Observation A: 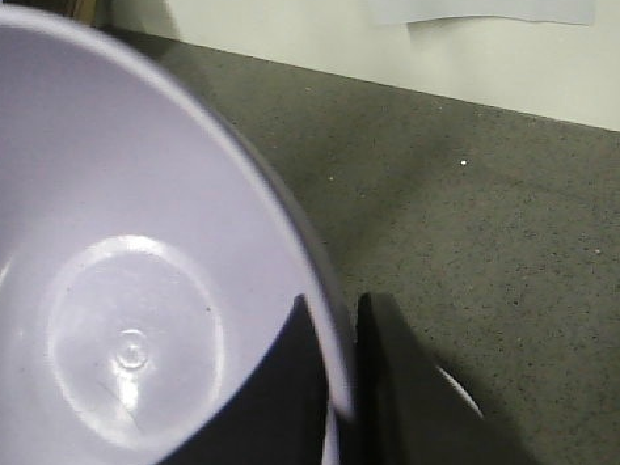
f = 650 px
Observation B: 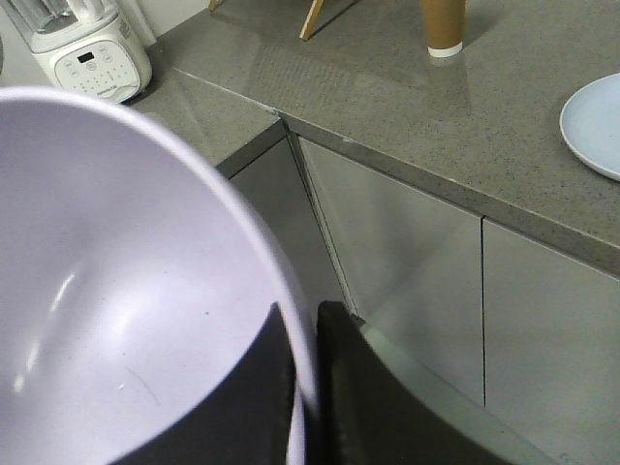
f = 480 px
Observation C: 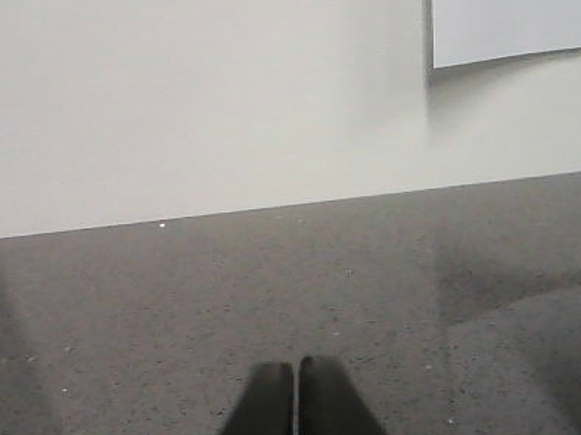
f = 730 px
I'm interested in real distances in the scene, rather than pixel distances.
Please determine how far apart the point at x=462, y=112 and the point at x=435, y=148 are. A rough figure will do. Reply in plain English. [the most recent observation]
roughly 4 cm

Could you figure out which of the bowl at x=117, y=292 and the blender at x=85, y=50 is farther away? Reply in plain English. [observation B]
It's the blender.

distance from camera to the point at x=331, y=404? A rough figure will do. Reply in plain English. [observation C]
10 cm.

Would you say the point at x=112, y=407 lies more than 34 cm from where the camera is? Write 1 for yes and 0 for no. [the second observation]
0

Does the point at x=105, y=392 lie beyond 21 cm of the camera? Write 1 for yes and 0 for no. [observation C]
1

